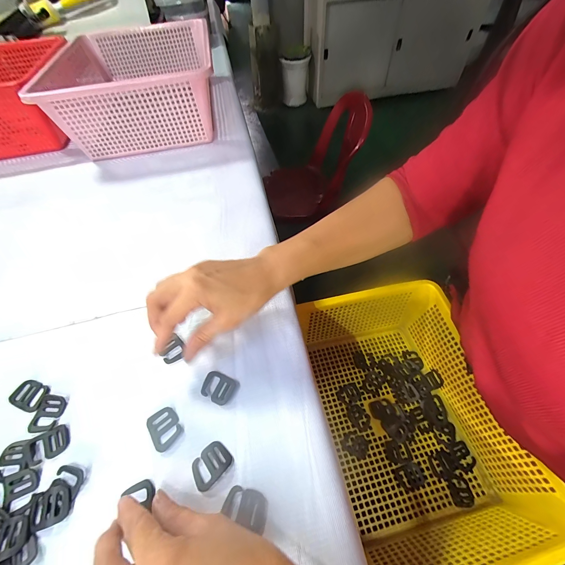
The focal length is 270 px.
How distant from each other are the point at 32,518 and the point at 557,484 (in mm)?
470

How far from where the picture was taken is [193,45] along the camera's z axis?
627 millimetres

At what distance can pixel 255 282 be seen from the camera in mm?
241

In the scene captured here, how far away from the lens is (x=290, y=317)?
0.30m

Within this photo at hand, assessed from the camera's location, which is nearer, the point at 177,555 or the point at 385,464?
the point at 177,555

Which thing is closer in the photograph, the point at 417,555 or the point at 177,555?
the point at 177,555

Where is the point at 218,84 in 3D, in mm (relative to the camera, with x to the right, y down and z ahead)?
(-159, -492, 669)

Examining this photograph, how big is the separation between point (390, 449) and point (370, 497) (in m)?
0.06

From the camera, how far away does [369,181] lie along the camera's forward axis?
217.5cm

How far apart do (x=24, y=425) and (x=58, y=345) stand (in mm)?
78

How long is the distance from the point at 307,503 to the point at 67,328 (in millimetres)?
307

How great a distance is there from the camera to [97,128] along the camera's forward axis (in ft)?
1.51

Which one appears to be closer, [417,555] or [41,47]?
[417,555]

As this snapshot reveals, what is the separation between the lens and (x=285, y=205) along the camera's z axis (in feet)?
3.68

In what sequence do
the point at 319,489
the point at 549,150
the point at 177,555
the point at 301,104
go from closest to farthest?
the point at 177,555 < the point at 549,150 < the point at 319,489 < the point at 301,104

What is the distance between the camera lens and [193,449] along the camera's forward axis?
0.23 metres

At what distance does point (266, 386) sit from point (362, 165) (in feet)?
7.20

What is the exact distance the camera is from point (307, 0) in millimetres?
1632

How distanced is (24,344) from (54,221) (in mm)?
247

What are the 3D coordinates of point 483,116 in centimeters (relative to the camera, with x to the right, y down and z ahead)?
(15.5, -12.9, 20.8)

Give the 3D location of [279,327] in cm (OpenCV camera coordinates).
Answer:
(-0.3, 5.0, 29.6)

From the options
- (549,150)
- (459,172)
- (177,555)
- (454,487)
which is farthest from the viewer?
(454,487)

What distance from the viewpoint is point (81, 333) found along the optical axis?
30.0 centimetres
